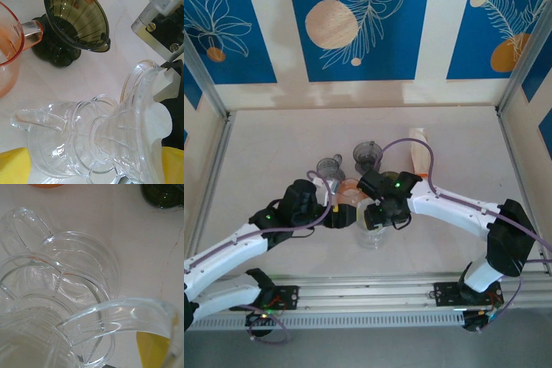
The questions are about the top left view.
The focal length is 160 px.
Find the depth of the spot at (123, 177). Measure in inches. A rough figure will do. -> It's about 12in away.
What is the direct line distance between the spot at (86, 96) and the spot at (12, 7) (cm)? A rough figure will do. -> Best guess: 19cm.
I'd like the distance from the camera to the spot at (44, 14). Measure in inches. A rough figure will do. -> Somewhere near 11in.
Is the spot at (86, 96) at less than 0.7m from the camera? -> yes
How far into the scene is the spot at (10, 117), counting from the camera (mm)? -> The depth is 212mm.
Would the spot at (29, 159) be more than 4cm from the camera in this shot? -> yes
